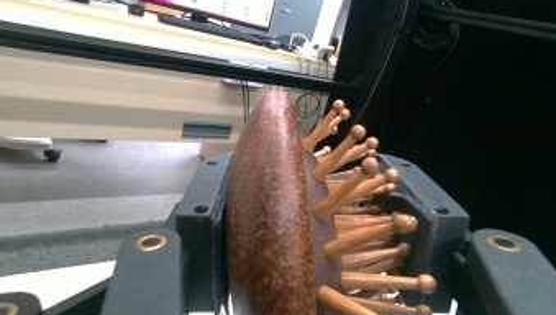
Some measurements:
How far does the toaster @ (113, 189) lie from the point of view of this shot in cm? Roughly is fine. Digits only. No toaster in view.
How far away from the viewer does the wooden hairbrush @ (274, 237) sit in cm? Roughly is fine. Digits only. 7
